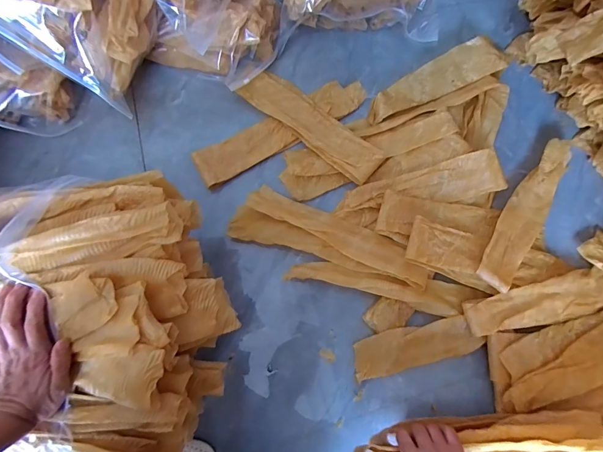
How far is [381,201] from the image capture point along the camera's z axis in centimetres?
64.0

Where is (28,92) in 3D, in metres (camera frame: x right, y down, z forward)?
(-0.489, -0.242, 0.642)

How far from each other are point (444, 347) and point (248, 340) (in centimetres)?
33.3

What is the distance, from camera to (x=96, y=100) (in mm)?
727

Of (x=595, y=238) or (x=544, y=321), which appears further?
(x=595, y=238)

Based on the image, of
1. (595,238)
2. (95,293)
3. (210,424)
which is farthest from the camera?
(595,238)

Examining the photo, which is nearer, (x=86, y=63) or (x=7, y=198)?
(x=7, y=198)

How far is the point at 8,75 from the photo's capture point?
64.7 centimetres

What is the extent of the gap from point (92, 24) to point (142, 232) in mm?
440

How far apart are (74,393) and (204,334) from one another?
16.3 centimetres

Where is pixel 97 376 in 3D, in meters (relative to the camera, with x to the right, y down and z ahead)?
(-0.237, 0.176, 0.412)

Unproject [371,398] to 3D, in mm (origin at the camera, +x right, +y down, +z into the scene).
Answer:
(117, 288, 562)

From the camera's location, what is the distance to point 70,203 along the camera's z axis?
460 millimetres

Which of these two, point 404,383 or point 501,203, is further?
point 501,203

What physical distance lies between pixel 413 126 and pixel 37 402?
2.319 feet

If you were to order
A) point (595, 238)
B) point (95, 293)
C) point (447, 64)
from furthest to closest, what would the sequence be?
point (447, 64) → point (595, 238) → point (95, 293)

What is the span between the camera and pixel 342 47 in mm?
771

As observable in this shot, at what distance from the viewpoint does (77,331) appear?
1.345ft

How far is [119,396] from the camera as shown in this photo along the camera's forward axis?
406 mm

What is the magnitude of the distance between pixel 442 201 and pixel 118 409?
0.60 metres

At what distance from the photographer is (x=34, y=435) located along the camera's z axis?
0.41m

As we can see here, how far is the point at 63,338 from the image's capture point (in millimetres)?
410

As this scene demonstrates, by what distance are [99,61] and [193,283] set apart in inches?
19.24
